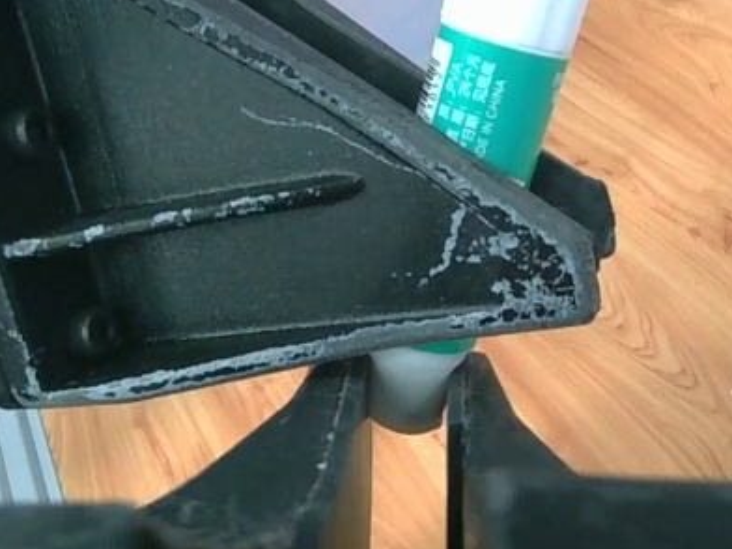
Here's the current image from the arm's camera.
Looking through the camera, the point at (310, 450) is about ten centimetres away.
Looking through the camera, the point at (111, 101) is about twelve centimetres away.
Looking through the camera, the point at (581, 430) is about forty-four centimetres away.
